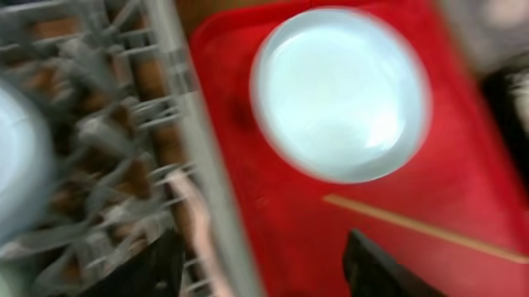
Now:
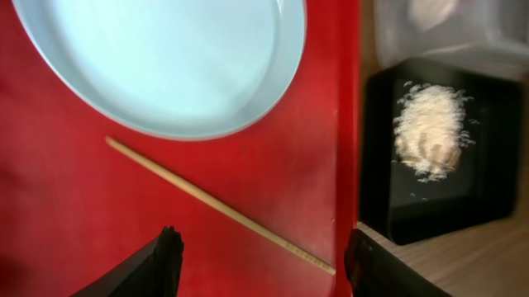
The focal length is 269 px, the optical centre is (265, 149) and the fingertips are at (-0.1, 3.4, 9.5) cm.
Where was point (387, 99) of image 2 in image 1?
[503, 97]
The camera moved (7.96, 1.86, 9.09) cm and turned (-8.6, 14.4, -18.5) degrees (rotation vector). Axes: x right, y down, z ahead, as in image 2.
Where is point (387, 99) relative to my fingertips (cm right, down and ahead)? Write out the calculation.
Same point in image 1: (503, 97)
Lens distortion: small, but the point shifts too little to triangulate reliably
Depth: about 25.6 cm
Right of the camera = (x - centre x) * depth / focal length = (387 - 265) * 25.6 / 269 = 11.6 cm
Down from the camera = (y - centre y) * depth / focal length = (99 - 149) * 25.6 / 269 = -4.8 cm
Offset = (right, down, depth) - fingertips = (11.6, -4.8, 25.6) - (-0.1, 3.4, 9.5) = (11.7, -8.2, 16.1) cm
Between the fingers? no
